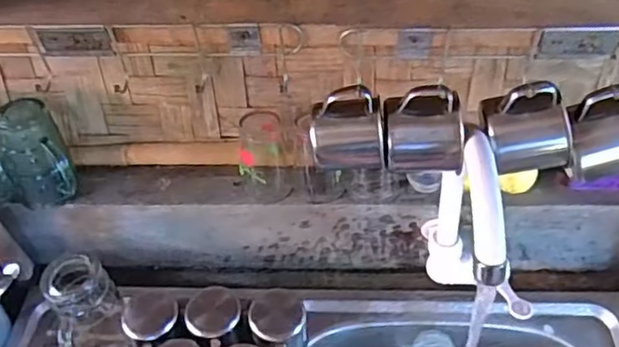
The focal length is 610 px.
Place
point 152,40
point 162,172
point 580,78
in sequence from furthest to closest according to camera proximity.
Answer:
1. point 162,172
2. point 580,78
3. point 152,40

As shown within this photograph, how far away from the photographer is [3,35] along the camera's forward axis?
47.4 centimetres

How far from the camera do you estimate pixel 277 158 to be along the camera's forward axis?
0.749 meters

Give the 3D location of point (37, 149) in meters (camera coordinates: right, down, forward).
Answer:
(-0.324, -0.030, 0.728)

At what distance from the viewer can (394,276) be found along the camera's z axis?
82.2cm

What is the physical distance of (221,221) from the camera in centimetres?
77.6

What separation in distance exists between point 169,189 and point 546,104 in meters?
0.481

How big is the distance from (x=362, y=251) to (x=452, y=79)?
24.9 centimetres

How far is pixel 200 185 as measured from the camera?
0.798 m

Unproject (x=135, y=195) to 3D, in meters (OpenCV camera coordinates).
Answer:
(-0.221, 0.027, 0.782)

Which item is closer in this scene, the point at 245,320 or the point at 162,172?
the point at 245,320

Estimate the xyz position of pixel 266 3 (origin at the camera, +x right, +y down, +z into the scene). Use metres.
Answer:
(-0.033, -0.134, 0.473)

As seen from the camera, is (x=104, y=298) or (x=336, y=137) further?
(x=104, y=298)

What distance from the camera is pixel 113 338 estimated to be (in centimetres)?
73.9

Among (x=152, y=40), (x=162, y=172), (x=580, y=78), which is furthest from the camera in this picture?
(x=162, y=172)

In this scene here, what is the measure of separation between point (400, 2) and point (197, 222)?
42.3cm

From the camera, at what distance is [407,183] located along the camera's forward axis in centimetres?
75.3

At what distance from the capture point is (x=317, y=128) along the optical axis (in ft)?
1.667

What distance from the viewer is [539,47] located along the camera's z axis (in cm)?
46.4

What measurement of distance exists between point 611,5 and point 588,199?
1.080 feet

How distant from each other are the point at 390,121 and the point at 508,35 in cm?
11.2

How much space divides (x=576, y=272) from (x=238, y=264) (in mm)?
439
